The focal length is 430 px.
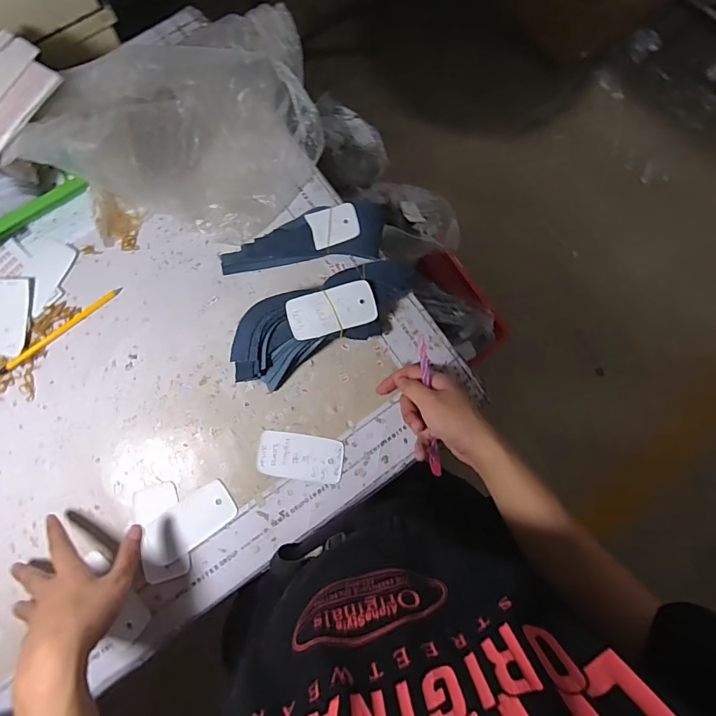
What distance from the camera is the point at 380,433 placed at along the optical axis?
1.815 feet

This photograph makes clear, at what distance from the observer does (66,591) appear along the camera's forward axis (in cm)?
40.0

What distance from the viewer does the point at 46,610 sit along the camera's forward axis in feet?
1.27

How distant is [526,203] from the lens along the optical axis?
5.836 feet

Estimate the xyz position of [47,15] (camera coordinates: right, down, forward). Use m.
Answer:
(-0.412, -0.454, 0.501)

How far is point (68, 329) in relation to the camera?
0.53 meters

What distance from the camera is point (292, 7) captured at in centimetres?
167.1

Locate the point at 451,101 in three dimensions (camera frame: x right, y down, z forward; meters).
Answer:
(0.396, -1.116, 1.835)

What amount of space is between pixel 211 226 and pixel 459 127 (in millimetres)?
1638

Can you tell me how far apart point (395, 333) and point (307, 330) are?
0.12 meters

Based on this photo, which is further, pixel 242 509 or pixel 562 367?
pixel 562 367

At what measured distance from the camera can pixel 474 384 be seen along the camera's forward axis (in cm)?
57.7

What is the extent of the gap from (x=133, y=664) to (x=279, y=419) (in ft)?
1.01

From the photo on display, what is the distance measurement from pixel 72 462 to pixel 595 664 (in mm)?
541

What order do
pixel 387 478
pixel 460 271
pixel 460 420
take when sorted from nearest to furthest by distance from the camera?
pixel 460 420, pixel 387 478, pixel 460 271

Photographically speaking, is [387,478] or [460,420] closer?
[460,420]

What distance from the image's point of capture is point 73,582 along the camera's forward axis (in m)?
0.41

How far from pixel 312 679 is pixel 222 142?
0.59m

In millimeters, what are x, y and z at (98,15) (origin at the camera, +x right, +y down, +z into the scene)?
(-371, -489, 546)

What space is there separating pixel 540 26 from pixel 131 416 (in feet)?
6.36

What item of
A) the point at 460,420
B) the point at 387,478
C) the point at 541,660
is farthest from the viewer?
the point at 387,478

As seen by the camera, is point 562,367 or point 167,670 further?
point 562,367

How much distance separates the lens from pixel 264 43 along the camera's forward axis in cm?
51.9
